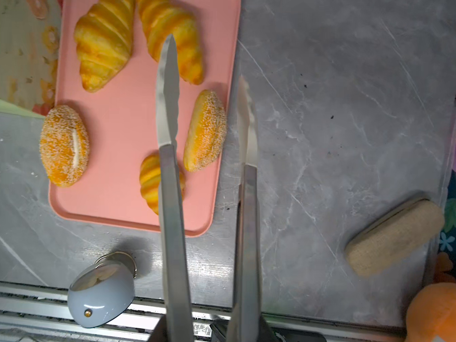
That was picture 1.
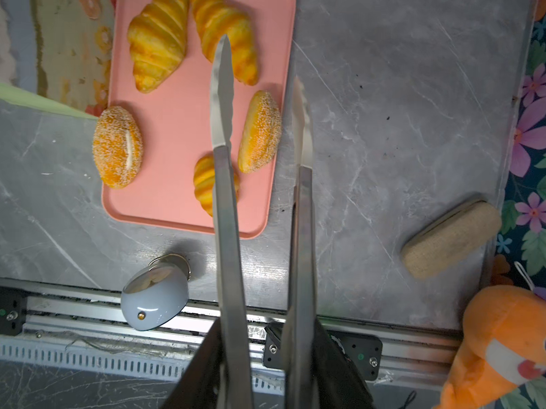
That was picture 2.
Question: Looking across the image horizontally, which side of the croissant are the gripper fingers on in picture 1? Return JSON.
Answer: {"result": "right"}

